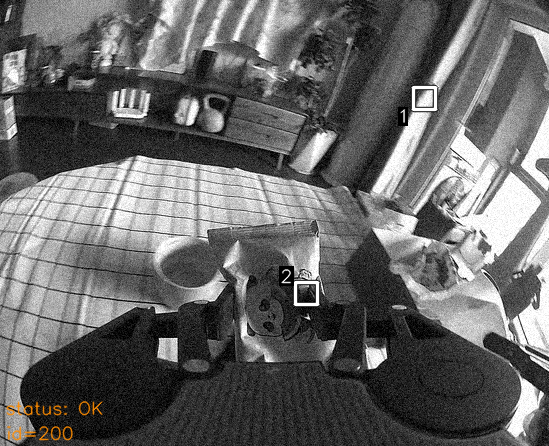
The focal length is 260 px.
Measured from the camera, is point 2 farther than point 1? No
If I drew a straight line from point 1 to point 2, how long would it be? 1832 millimetres
